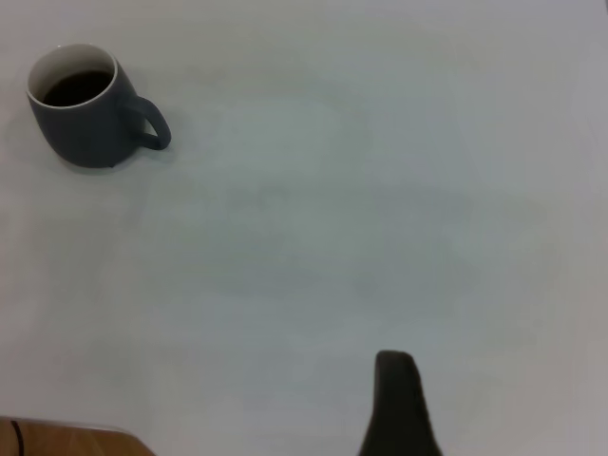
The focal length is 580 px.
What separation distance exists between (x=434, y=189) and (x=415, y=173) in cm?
2.5

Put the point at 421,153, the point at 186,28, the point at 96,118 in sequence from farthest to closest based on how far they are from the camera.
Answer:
the point at 186,28
the point at 421,153
the point at 96,118

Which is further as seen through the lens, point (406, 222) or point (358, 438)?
point (406, 222)

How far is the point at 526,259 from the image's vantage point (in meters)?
0.53

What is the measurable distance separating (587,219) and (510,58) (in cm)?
21.3

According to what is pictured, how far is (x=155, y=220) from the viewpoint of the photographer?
1.784ft

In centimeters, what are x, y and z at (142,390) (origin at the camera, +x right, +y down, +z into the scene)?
(-12.5, 12.6, 46.4)

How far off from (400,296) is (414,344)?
0.144ft

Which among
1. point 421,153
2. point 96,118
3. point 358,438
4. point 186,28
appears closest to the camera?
point 358,438

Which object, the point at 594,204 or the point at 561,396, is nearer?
the point at 561,396

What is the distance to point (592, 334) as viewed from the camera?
491mm

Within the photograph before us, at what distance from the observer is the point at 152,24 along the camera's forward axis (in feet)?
2.21

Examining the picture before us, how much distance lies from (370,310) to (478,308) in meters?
0.09

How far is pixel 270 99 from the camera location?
620 mm

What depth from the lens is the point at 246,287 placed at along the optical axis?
51.0cm

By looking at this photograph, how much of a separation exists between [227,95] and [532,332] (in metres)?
0.38

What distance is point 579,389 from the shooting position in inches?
18.44

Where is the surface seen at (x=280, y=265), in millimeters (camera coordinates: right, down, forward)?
(-16, 30, 521)

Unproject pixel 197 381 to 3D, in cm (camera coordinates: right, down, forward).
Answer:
(-8.2, 12.0, 46.8)

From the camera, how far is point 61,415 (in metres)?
0.45

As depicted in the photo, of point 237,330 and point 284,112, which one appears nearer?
point 237,330

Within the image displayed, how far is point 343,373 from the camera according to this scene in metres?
0.47

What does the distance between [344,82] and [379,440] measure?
578 mm
